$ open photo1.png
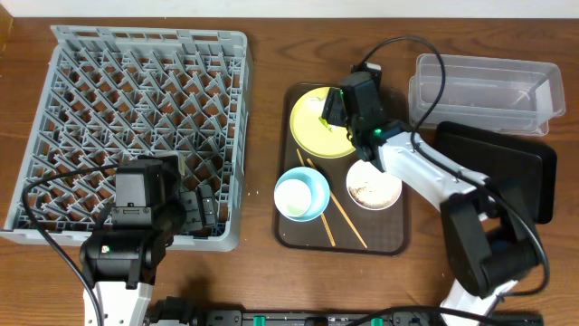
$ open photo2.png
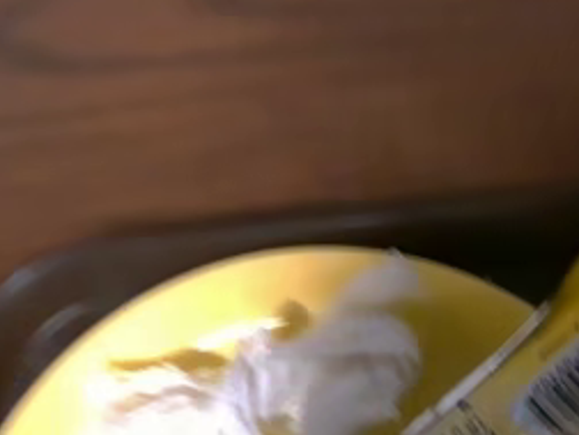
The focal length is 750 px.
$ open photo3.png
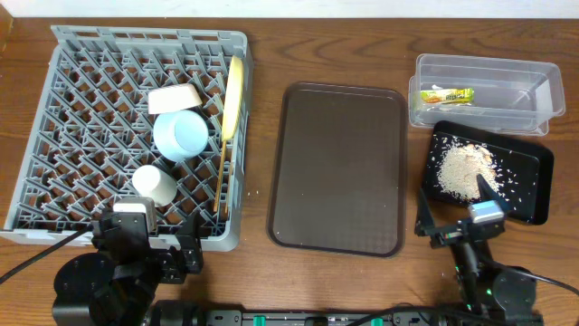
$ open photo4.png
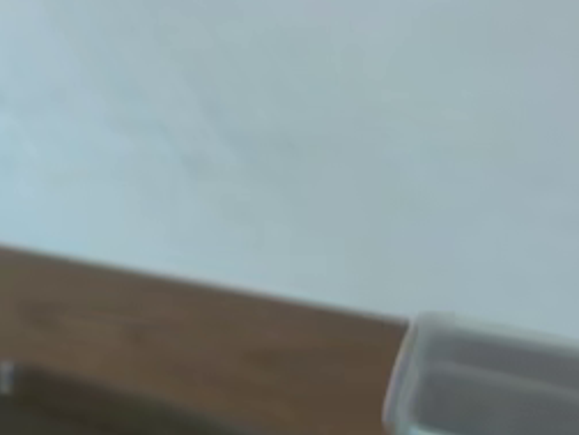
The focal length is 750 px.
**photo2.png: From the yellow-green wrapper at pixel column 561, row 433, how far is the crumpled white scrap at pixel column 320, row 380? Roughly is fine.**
52 mm

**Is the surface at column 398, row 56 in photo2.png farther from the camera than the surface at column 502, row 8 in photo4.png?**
Nope

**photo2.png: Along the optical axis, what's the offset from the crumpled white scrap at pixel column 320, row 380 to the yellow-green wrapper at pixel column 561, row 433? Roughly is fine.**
-29 mm

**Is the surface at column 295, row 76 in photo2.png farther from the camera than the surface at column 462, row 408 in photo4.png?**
Nope

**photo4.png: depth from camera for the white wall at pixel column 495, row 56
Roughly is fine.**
567 mm

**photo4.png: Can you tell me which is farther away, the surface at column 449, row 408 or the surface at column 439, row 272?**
The surface at column 439, row 272

